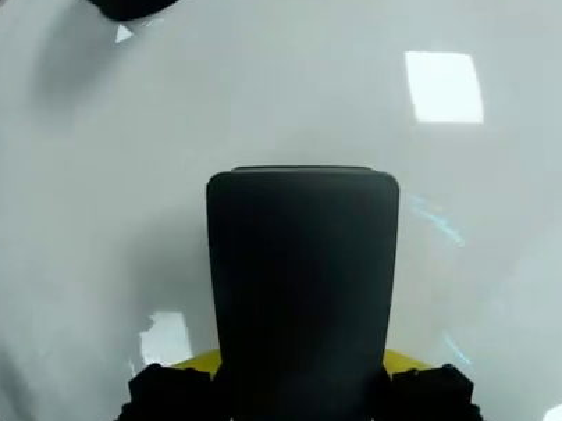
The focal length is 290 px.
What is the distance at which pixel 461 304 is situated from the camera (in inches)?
3.87

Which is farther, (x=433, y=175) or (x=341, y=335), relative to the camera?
(x=433, y=175)

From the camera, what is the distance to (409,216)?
3.94 inches

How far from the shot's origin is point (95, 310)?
0.12m

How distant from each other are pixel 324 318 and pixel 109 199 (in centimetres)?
10.7

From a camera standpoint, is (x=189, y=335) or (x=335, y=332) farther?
(x=189, y=335)

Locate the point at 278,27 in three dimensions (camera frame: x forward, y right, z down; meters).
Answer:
(0.103, -0.002, -0.075)

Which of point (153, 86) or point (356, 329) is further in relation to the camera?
point (153, 86)

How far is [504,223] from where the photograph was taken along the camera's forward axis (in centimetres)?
9.3

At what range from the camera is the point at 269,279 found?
0.08 m

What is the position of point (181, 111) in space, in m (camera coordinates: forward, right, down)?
(0.111, -0.041, -0.041)

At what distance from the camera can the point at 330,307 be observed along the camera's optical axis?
0.08 meters

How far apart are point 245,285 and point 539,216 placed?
12.3cm

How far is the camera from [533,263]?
91mm

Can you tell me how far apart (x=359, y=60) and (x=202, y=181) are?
77 mm

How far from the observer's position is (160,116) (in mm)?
112

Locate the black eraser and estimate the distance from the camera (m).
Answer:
(303, 295), 0.076 m

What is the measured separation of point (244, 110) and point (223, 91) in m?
0.01
